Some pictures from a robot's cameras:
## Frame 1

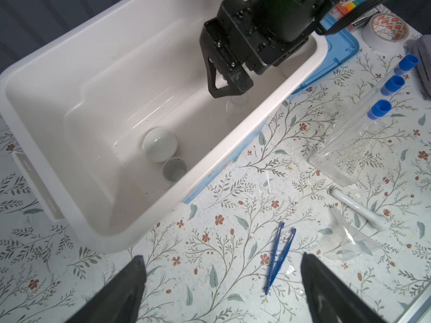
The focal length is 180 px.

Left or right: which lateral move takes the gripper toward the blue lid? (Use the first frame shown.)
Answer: right
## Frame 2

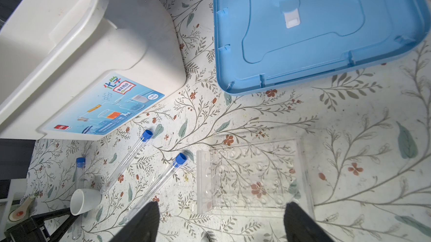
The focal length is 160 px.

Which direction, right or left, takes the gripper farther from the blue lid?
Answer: left
